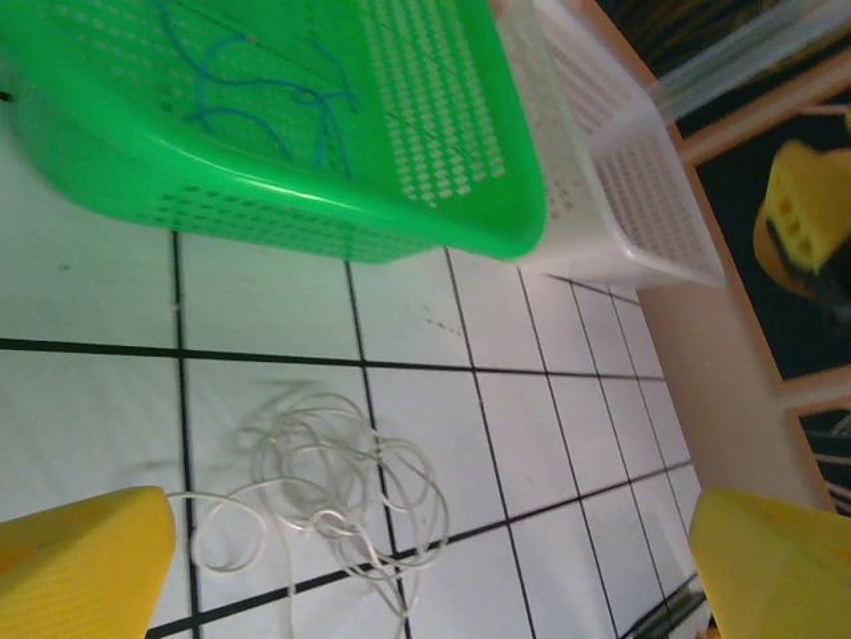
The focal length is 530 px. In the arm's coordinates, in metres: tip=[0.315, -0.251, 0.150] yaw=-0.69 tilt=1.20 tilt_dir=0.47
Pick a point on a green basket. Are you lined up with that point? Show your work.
Green basket: at (350, 129)
Where the gripper would land if it went straight down: (125, 575)
Offset right in the picture ≈ 0.055 m
Offset up in the picture ≈ 0.267 m
Picture right, in the arm's axes = (cos(yaw), sin(yaw)) = (cos(-0.69), sin(-0.69)) = (0.771, -0.637)
Picture up, in the arm's axes = (-sin(yaw), cos(yaw)) = (0.637, 0.771)
Move = offset right × picture right + offset up × picture up = 0.055 × (0.771, -0.637) + 0.267 × (0.637, 0.771) = (0.212, 0.171) m
New position = tip + move = (0.315, -0.251) + (0.212, 0.171) = (0.527, -0.080) m
Length of the move = √(0.212² + 0.171²) = 0.272 m
Lined up (within 0.02 m)? 0.272 ≥ 0.02, so no
